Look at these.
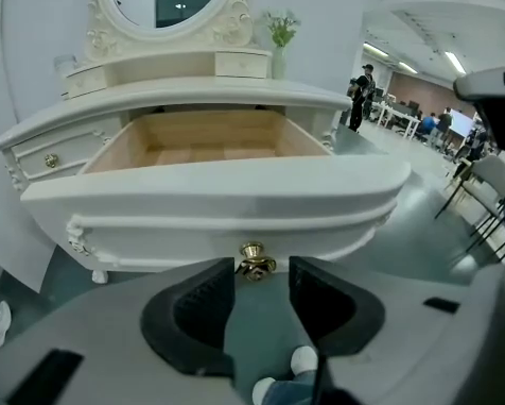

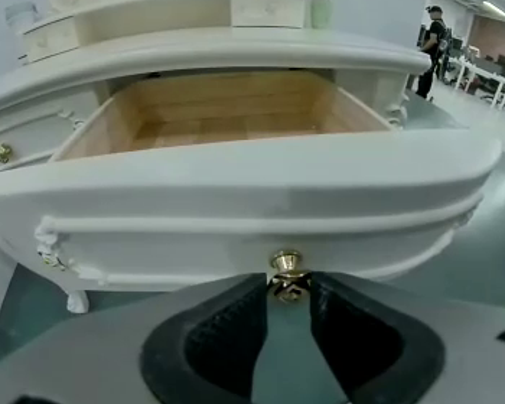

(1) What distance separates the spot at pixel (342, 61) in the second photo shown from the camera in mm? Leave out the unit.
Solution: 206
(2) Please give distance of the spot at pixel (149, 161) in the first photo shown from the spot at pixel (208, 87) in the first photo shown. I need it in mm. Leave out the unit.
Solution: 188
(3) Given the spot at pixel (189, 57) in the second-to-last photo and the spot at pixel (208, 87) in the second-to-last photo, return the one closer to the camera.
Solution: spot at pixel (208, 87) in the second-to-last photo
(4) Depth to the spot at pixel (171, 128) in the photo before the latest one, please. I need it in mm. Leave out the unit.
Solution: 302
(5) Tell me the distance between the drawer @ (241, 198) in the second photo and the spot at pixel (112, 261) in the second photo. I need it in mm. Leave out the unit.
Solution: 91
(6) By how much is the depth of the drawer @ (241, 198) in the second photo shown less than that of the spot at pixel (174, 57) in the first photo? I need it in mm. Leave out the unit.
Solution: 258
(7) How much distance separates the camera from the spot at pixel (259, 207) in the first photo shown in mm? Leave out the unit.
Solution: 95
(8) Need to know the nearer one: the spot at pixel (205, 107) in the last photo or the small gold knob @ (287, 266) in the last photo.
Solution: small gold knob @ (287, 266) in the last photo
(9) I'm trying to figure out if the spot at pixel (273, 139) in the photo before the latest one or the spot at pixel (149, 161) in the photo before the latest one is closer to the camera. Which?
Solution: spot at pixel (149, 161) in the photo before the latest one
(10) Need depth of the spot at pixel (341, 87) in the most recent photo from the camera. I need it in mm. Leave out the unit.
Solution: 280
